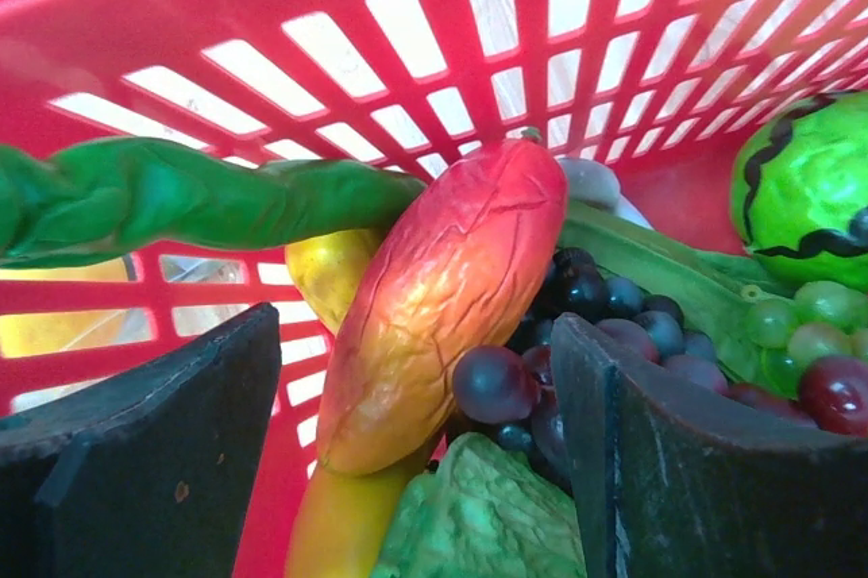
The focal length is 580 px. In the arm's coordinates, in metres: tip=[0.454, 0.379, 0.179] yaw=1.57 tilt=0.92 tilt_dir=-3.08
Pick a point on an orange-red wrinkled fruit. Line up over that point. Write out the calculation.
Orange-red wrinkled fruit: at (452, 280)
Where the gripper would land: (415, 319)
Gap right in the picture ≈ 0.010 m
Gap up in the picture ≈ 0.010 m
Picture right, in the arm's axes = (cos(yaw), sin(yaw)) = (cos(1.57), sin(1.57)) = (0.001, 1.000)
Picture up, in the arm's axes = (-sin(yaw), cos(yaw)) = (-1.000, 0.001)
Move = gap right × picture right + gap up × picture up = 0.010 × (0.001, 1.000) + 0.010 × (-1.000, 0.001) = (-0.010, 0.010) m
Goal = tip + move = (0.454, 0.379) + (-0.010, 0.010) = (0.444, 0.389) m
Distance to move = √((-0.010)² + 0.010²) = 0.014 m
Already lined up (within 0.02 m)? 0.014 < 0.02, so yes
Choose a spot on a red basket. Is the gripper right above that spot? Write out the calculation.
Red basket: at (635, 41)
Where the gripper would land: (415, 319)
Gap right in the picture ≈ 0.056 m
Gap up in the picture ≈ 0.068 m
Picture right, in the arm's axes = (cos(yaw), sin(yaw)) = (cos(1.57), sin(1.57)) = (0.001, 1.000)
Picture up, in the arm's axes = (-sin(yaw), cos(yaw)) = (-1.000, 0.001)
Move = gap right × picture right + gap up × picture up = 0.056 × (0.001, 1.000) + 0.068 × (-1.000, 0.001) = (-0.068, 0.056) m
Goal = tip + move = (0.454, 0.379) + (-0.068, 0.056) = (0.386, 0.435) m
Distance to move = √((-0.068)² + 0.056²) = 0.088 m
Lined up (within 0.02 m)? 0.088 ≥ 0.02, so no
